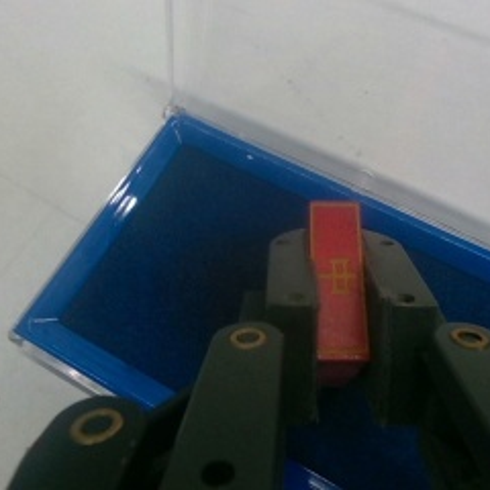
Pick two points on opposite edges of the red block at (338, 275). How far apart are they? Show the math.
Actual size ≈ 3.8 cm
Opposite edges: (333, 203), (346, 378)
Apparent size = √((346 − 333)² + (378 − 203)²) = 175 px
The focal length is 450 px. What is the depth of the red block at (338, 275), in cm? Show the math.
Distance = focal length × actual size ÷ apparent size = 450 × 3.8 ÷ 175 = 9.8 cm
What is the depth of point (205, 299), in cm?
12.5
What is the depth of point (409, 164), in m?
0.157
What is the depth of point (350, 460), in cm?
11.0
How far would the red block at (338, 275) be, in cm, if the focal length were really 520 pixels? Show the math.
Distance = focal length × actual size ÷ apparent size = 520 × 3.8 ÷ 175 = 11.3 cm
